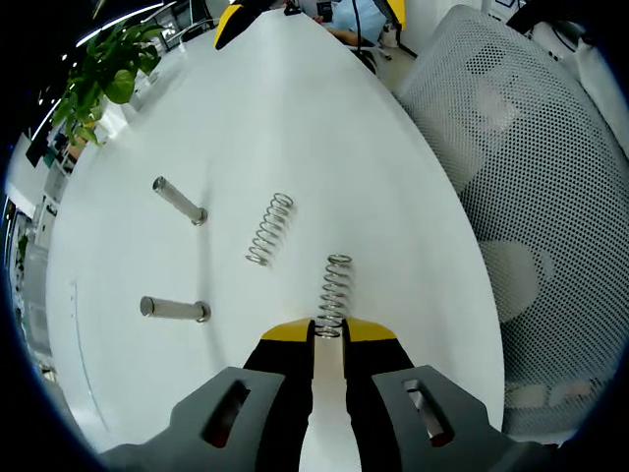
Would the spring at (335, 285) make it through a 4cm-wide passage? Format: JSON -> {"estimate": true}
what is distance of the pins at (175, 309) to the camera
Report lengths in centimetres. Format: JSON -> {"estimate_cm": 9.7}
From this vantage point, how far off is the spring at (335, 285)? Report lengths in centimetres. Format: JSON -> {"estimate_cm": 13.1}
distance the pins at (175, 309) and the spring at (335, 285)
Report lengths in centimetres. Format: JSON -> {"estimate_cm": 10.5}
